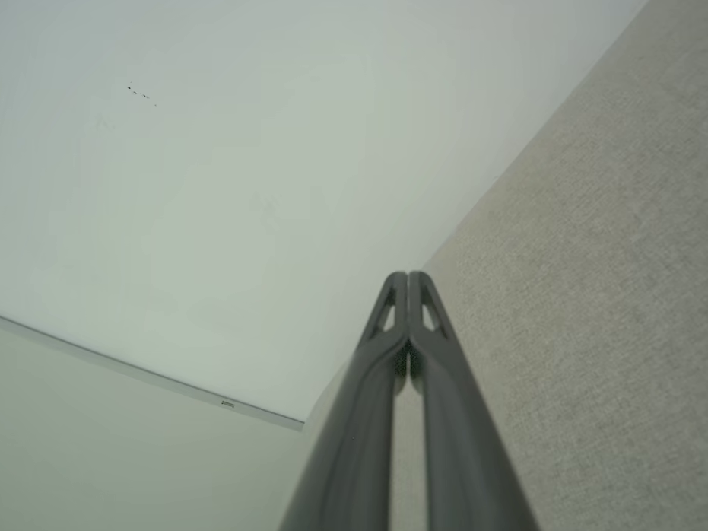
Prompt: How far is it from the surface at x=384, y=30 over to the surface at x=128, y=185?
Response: ~54.3 centimeters

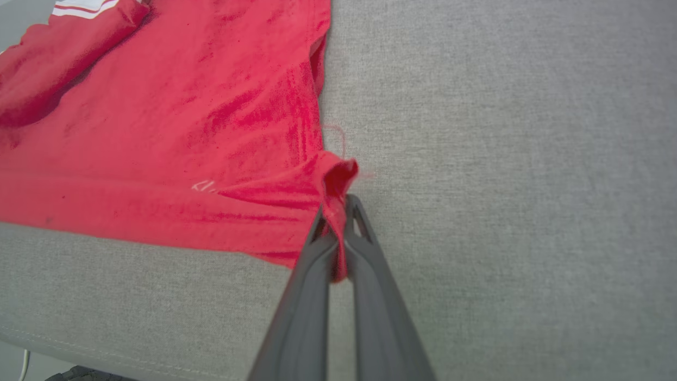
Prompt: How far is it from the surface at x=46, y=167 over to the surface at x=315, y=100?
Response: ~22.7 centimeters

